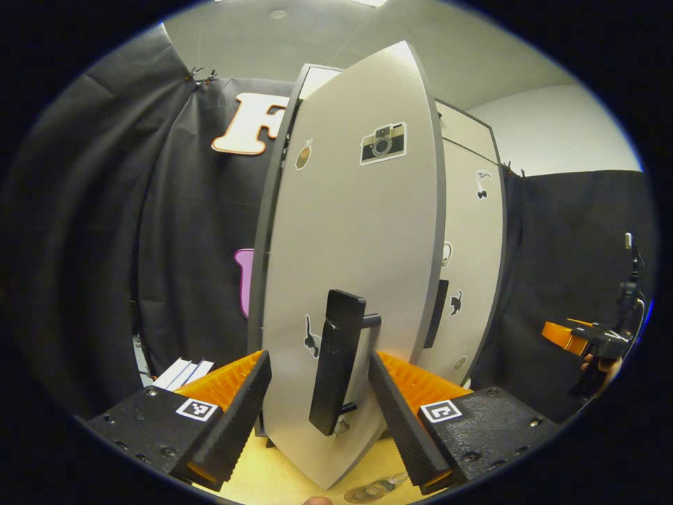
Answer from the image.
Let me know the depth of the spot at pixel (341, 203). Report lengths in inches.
7.7 inches

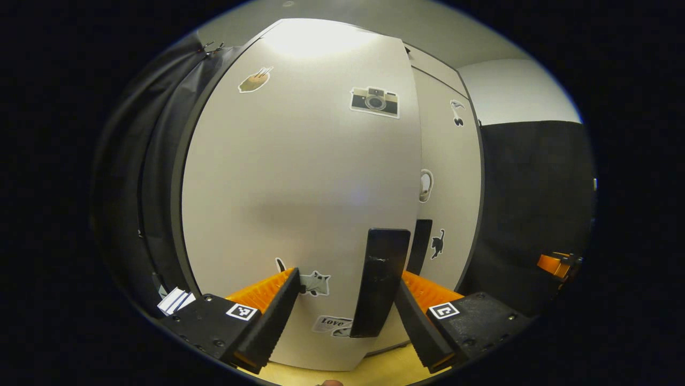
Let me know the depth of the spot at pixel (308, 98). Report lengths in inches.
5.1 inches

